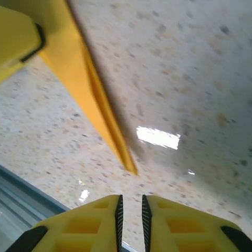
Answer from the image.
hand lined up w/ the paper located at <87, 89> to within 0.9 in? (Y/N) N
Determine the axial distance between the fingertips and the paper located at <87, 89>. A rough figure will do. 5 cm
